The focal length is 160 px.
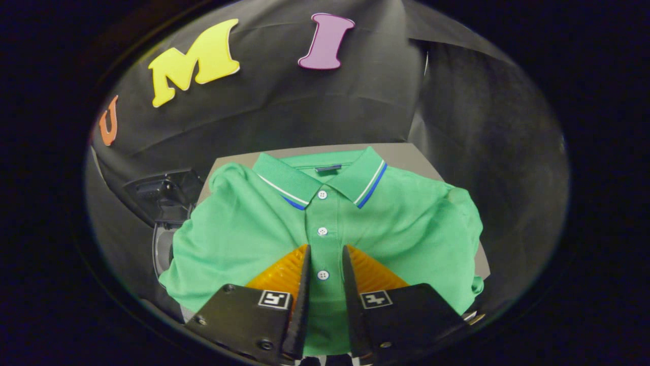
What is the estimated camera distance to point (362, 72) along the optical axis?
1.378ft

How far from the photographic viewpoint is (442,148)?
0.458 meters

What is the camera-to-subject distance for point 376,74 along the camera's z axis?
0.422m

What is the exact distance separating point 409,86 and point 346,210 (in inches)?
23.15

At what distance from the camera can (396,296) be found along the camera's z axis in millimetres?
55

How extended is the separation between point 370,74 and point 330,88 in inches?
6.13

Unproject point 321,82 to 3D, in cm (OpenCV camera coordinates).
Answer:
(-2.7, -39.6, 44.9)

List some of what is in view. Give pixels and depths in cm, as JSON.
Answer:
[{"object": "lowest button", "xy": [323, 275], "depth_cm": 11.1}, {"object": "green polo shirt", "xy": [244, 229], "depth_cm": 13.6}]

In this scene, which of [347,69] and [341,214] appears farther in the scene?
[347,69]

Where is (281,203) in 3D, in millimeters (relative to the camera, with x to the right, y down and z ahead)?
(-47, 21, 155)

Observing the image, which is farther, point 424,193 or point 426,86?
point 426,86

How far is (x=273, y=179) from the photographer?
0.166m

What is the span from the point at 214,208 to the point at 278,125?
500mm

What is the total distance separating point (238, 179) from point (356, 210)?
133mm

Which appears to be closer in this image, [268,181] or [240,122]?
[268,181]

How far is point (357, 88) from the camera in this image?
474 millimetres

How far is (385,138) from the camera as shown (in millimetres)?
637

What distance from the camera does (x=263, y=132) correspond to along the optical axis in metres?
0.552
